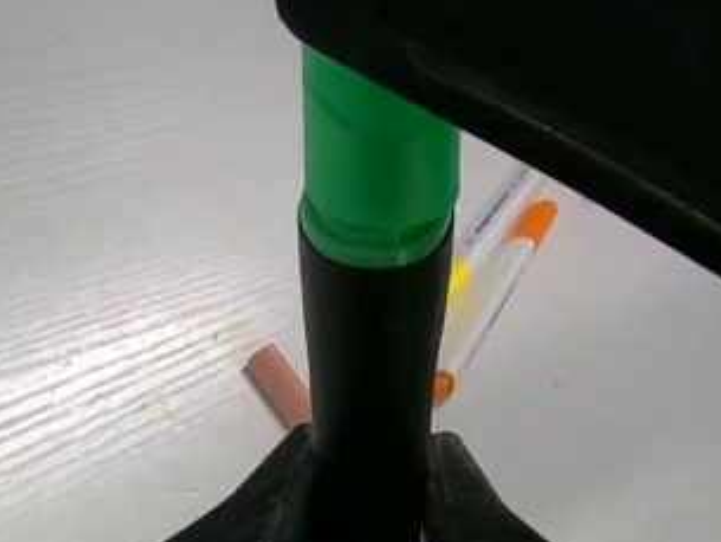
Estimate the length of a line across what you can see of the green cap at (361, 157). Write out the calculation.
Physical span ≈ 1.5 cm
Opposite edges: (306, 157), (458, 159)
Span in pixels = √((458 − 306)² + (159 − 157)²) = 152 px
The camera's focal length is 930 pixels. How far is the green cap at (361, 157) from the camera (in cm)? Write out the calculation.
Distance from the camera = focal length × physical span / span in pixels = 930 × 1.5 / 152 = 9.2 cm
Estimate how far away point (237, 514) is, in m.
0.105
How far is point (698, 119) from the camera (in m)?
0.072
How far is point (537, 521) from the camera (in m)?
0.355
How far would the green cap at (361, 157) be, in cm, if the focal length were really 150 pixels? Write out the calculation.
Distance from the camera = focal length × physical span / span in pixels = 150 × 1.5 / 152 = 1.5 cm
